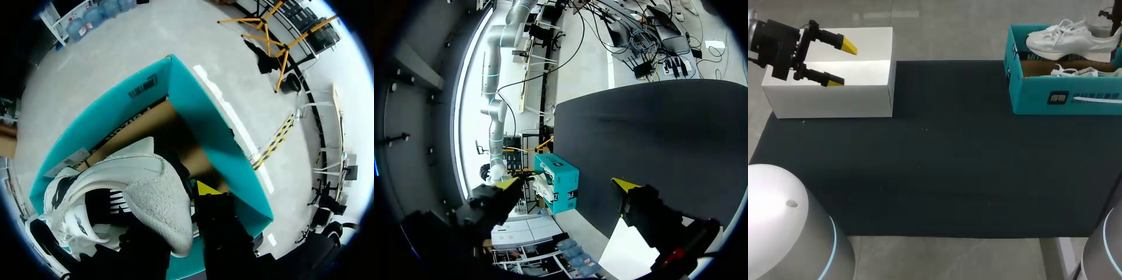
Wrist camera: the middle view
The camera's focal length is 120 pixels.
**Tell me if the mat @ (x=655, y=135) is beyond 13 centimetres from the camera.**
yes

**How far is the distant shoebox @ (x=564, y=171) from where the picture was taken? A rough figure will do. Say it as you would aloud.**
sixty-four centimetres

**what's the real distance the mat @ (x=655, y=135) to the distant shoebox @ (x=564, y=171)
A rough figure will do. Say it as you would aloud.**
forty-eight centimetres

